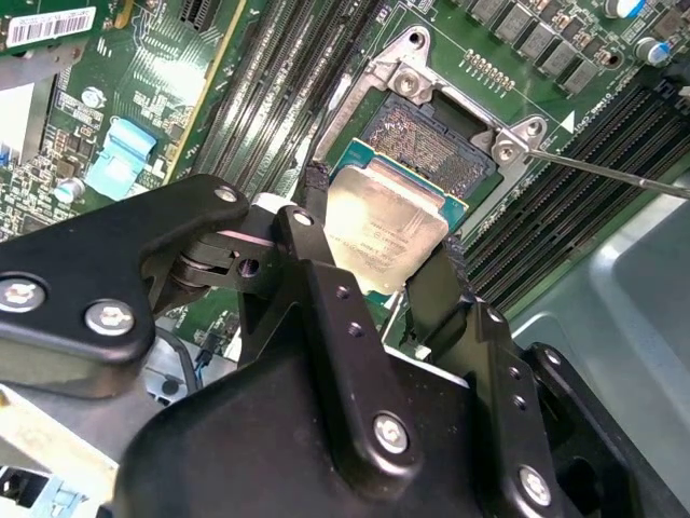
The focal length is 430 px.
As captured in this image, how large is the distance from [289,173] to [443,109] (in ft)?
0.213

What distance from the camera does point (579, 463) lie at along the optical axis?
0.092m

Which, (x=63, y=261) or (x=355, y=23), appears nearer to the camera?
(x=63, y=261)

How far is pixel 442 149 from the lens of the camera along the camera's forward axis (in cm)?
16.6

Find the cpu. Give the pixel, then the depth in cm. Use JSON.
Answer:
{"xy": [384, 232], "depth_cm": 14.5}

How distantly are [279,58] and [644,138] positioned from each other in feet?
0.456

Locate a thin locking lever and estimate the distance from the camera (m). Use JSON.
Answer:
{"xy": [605, 172], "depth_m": 0.127}

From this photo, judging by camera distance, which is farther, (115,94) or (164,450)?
(115,94)

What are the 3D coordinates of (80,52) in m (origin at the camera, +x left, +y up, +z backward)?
(0.083, 0.065, -0.134)

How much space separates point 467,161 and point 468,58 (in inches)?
1.47

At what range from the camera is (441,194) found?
0.465 ft

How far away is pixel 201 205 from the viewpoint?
3.75 inches

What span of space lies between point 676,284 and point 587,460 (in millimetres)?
101

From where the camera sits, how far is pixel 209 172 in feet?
0.575

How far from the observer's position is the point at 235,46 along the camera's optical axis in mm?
132

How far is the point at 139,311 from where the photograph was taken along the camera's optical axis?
6.5 centimetres

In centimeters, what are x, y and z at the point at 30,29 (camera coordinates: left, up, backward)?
(7.5, 5.4, -10.1)

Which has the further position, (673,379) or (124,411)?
(673,379)

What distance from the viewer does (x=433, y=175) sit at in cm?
17.2
